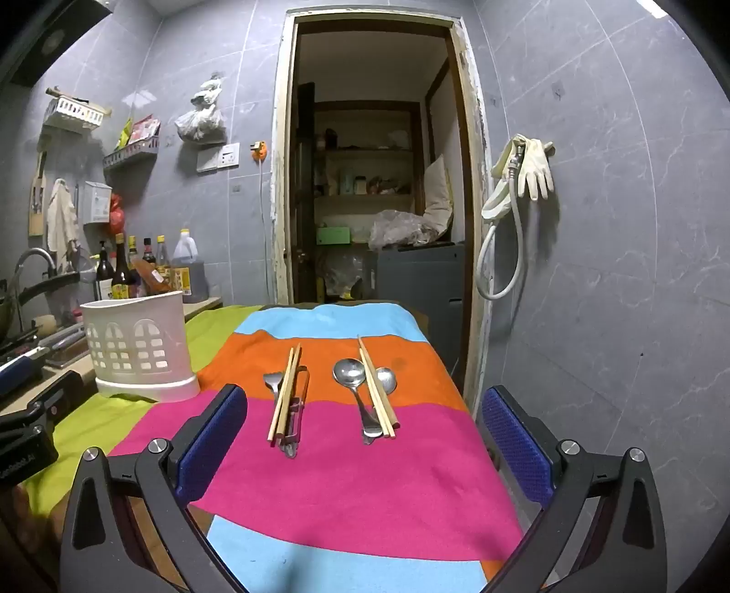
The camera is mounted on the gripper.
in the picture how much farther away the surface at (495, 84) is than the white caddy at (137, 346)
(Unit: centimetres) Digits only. 50.2
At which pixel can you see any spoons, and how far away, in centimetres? (349, 374), 34.8 cm
